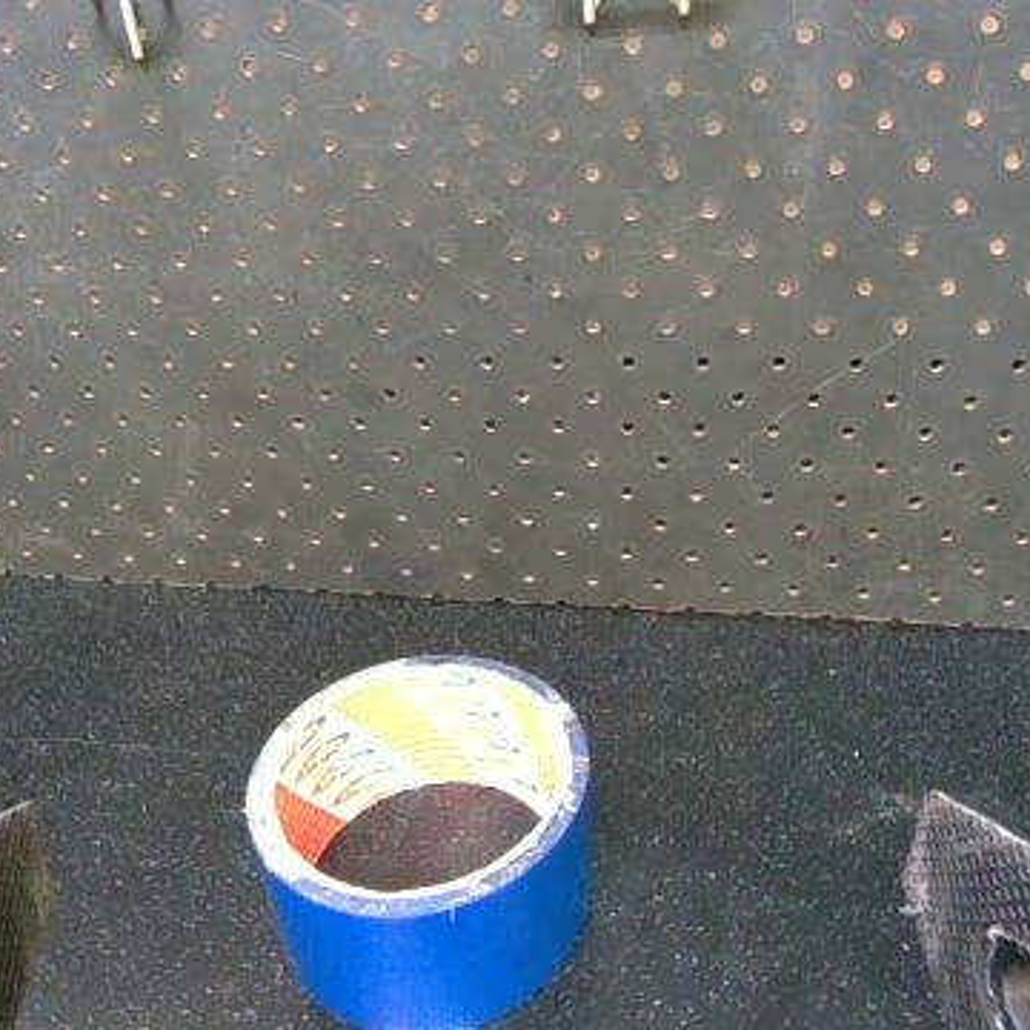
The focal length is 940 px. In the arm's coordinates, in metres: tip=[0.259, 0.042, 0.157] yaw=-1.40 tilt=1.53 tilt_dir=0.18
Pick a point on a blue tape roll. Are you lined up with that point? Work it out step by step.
Blue tape roll: at (422, 834)
Where the gripper would land if it went straight down: below the picture
Offset right in the picture ~ -0.031 m
Offset up in the picture ~ 0.131 m
Picture right, in the arm's axes = (cos(yaw), sin(yaw)) = (cos(-1.40), sin(-1.40)) = (0.170, -0.985)
Picture up, in the arm's axes = (-sin(yaw), cos(yaw)) = (0.985, 0.170)
Move = offset right * picture right + offset up * picture up = -0.031 * (0.170, -0.985) + 0.131 * (0.985, 0.170) = (0.124, 0.053) m
Goal = tip + move = (0.259, 0.042) + (0.124, 0.053) = (0.383, 0.095) m
Distance to move = sqrt(0.124**2 + 0.053**2) = 0.135 m
Lined up (within 0.02 m)? 0.135 >= 0.02, so no
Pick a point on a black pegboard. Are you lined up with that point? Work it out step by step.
Black pegboard: at (713, 319)
Where the gripper would land if it went straight down: below the picture
Offset right in the picture ~ 0.073 m
Offset up in the picture ~ 0.246 m
Picture right, in the arm's axes = (cos(yaw), sin(yaw)) = (cos(-1.40), sin(-1.40)) = (0.170, -0.985)
Picture up, in the arm's axes = (-sin(yaw), cos(yaw)) = (0.985, 0.170)
Move = offset right * picture right + offset up * picture up = 0.073 * (0.170, -0.985) + 0.246 * (0.985, 0.170) = (0.255, -0.030) m
Goal = tip + move = (0.259, 0.042) + (0.255, -0.030) = (0.514, 0.012) m
Distance to move = sqrt(0.255**2 + (-0.030)**2) = 0.257 m
Lined up (within 0.02 m)? 0.257 >= 0.02, so no
